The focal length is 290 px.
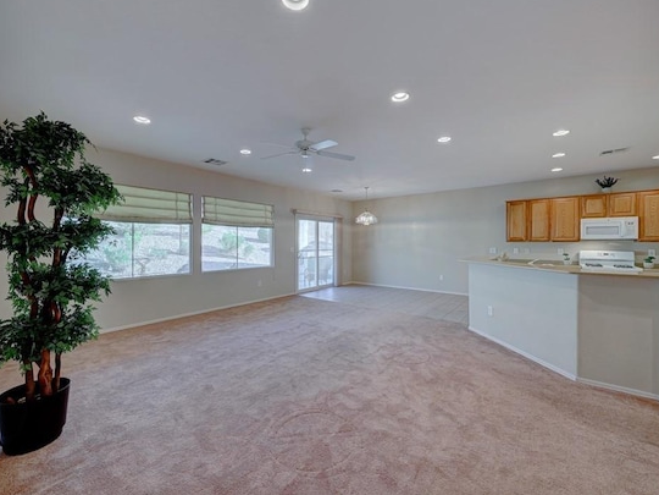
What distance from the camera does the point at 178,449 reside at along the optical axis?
6.24 ft

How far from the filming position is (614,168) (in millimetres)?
5455

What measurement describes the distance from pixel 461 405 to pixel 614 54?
2.89 metres

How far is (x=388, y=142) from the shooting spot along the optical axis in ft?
12.8

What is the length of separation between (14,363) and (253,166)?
158 inches

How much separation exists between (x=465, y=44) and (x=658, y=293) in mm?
2696

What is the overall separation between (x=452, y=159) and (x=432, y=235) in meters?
3.48

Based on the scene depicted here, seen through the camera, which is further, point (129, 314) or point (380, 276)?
point (380, 276)

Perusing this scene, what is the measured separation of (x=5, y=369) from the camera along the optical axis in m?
2.97

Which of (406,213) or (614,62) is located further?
(406,213)

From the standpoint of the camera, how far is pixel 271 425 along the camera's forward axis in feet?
7.06

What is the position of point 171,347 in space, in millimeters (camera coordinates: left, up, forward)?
(2032, -1280, 3632)

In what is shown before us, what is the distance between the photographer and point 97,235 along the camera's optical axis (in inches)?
79.4

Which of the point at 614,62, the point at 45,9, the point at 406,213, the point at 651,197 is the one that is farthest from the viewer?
the point at 406,213

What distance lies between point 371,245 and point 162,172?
612 cm

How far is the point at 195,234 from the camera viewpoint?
526 cm

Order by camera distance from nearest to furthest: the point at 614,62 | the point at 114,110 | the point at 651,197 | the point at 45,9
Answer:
the point at 45,9 < the point at 614,62 < the point at 114,110 < the point at 651,197

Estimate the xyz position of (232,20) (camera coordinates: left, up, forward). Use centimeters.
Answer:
(60, 140, 173)

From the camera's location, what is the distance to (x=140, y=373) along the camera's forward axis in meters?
2.94

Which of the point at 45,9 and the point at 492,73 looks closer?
the point at 45,9

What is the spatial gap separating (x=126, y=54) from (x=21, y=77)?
3.67 feet

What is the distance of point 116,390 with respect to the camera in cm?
259

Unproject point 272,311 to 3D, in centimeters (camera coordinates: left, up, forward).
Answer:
(112, -124, 561)
